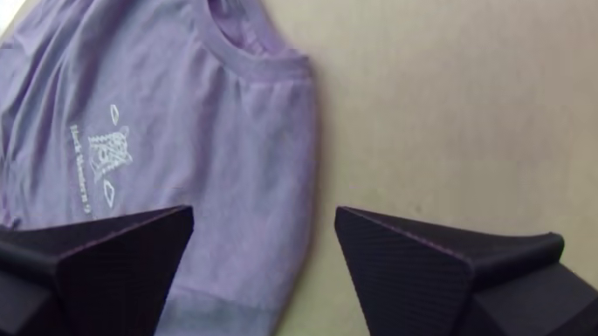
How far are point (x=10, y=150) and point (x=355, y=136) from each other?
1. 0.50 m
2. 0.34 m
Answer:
1
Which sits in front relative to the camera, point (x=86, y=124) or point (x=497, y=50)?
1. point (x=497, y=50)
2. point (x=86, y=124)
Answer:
1
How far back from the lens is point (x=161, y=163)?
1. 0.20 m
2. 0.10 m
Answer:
1
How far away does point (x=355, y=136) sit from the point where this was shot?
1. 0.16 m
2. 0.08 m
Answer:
1
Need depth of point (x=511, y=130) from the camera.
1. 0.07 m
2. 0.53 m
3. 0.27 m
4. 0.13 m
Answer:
4
